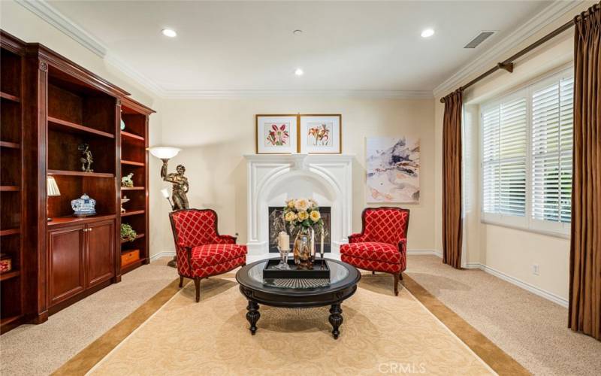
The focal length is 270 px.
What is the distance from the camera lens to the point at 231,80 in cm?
461

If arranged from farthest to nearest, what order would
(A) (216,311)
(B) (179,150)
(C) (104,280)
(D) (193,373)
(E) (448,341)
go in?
(B) (179,150)
(C) (104,280)
(A) (216,311)
(E) (448,341)
(D) (193,373)

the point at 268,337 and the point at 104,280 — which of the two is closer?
the point at 268,337

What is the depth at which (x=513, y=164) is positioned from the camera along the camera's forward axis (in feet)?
12.1

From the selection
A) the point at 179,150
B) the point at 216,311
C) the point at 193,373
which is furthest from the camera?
the point at 179,150

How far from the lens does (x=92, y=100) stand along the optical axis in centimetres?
367

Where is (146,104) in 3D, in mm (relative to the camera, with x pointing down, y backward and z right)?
(-1443, -4727, -2647)

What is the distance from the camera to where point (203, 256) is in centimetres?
322

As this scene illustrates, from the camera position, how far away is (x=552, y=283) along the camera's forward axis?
10.1 ft

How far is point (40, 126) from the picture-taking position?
262 cm

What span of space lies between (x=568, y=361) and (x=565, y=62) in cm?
285

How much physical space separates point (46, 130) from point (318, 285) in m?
3.01

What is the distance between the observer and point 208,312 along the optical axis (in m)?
2.83

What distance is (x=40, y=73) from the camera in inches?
103

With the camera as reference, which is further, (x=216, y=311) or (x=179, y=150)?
(x=179, y=150)

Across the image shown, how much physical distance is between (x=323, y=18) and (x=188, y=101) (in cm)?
320

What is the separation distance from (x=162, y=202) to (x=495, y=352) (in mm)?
5124

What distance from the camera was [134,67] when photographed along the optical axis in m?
4.13

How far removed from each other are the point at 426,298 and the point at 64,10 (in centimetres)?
500

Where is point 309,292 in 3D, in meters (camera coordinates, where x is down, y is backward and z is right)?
(0.84, -2.21, 0.08)

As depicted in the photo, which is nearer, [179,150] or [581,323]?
[581,323]

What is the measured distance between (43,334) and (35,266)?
2.03 ft

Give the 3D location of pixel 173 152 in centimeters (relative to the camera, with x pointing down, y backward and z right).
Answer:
(-57, -441, -203)
